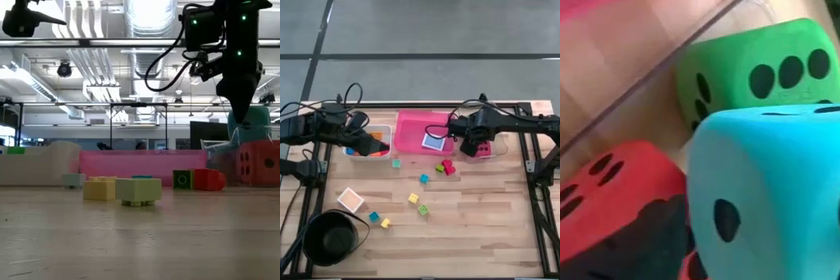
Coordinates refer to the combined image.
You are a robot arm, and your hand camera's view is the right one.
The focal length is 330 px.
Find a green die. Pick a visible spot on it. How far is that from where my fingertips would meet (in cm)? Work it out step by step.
Where the fingertips would meet: at (780, 211), depth ~ 10.9 cm
Green die: at (759, 73), depth ~ 16.4 cm
Ahead = object depth - fingertip depth = 16.4 - 10.9 = 5.5 cm
Right of the fingertips ~ -0.5 cm
Down from the fingertips ~ -6.0 cm
Straight-line distance = sqrt(ahead**2 + right**2 + down**2) = sqrt(5.5**2 + (-0.5)**2 + (-6.0)**2) = 8.2 cm
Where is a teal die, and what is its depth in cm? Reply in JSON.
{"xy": [800, 208], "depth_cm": 9.5}
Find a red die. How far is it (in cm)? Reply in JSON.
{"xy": [589, 208], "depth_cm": 14.7}
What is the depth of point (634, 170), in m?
0.156
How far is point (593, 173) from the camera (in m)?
0.178
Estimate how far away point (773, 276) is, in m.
0.104
